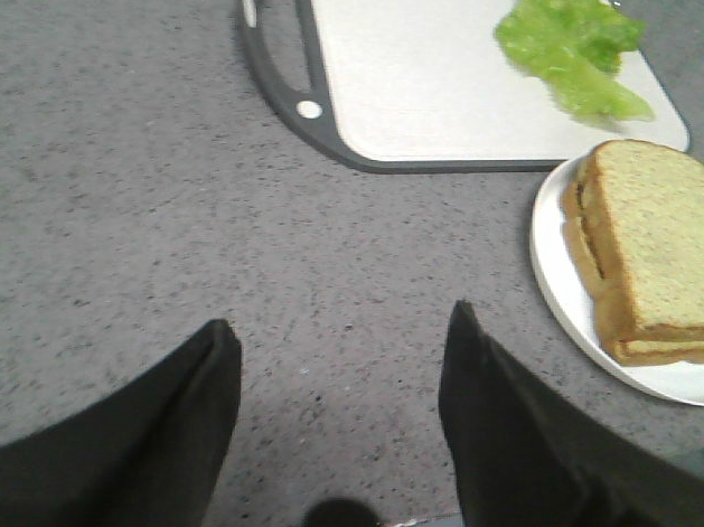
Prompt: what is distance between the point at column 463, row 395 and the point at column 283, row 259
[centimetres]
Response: Estimated: 21.0 cm.

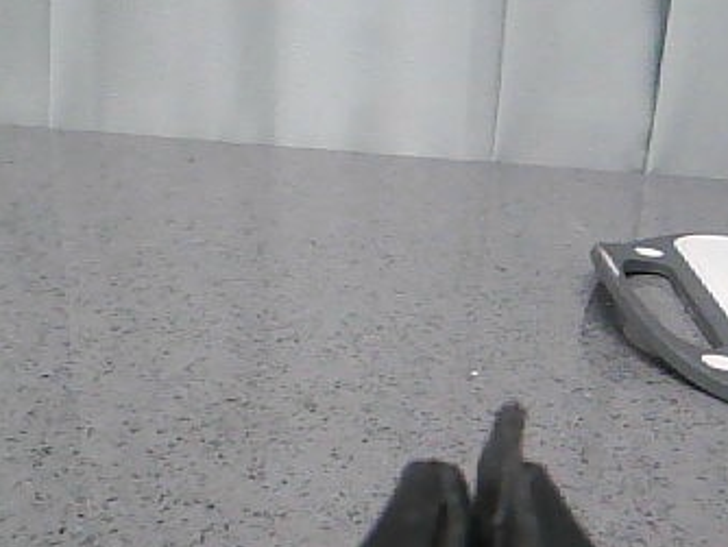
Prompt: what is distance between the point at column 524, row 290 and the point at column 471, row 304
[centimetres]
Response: Estimated: 3.7 cm.

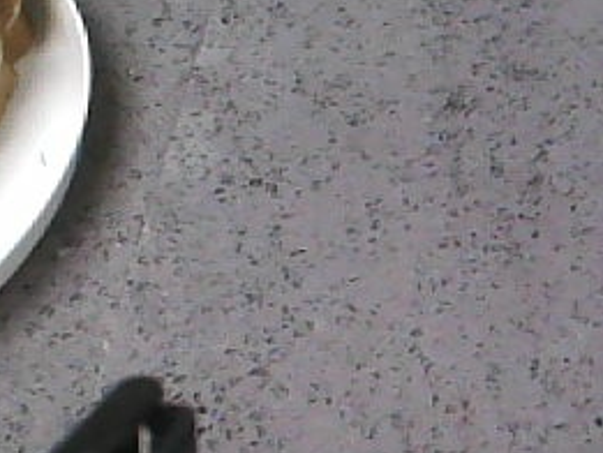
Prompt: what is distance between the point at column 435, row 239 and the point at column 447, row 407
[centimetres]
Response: Estimated: 4.9 cm.

